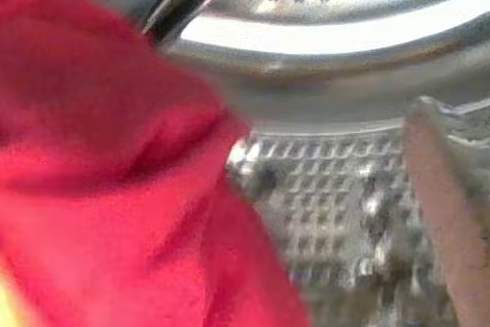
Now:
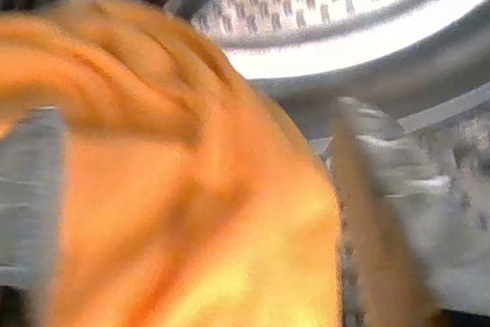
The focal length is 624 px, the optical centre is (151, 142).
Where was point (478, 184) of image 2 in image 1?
hidden
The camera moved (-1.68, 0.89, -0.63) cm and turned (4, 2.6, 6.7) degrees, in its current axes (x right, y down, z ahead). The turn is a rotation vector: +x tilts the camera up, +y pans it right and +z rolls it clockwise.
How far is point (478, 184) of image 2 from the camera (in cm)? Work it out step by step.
In image 1: hidden, so can't triangulate
Depth ~ 38.9 cm
